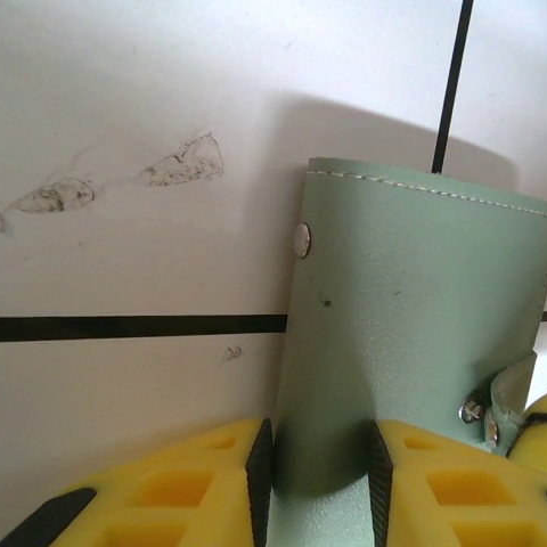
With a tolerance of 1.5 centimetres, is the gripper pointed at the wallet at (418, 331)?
No
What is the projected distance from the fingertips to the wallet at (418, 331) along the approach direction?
About 1.0 centimetres
